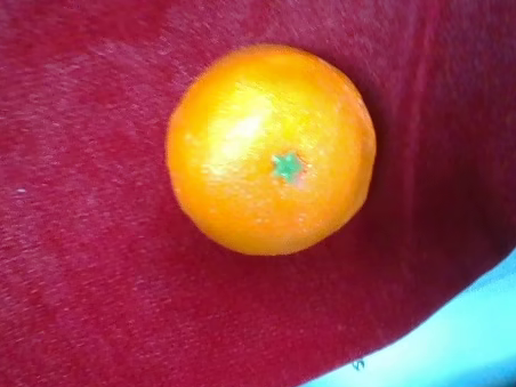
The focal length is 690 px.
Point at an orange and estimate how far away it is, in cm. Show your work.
Location: (272, 134)
Edges: (196, 225), (345, 76)
Apparent size = √((345 - 196)² + (225 - 76)²) = 211 px
Real size ≈ 7.0 cm
Distance from the camera = focal length · real size / apparent size = 690 · 7.0 / 211 = 22.9 cm
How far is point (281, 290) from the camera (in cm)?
29.2
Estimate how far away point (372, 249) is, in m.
0.292
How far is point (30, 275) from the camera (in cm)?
27.4
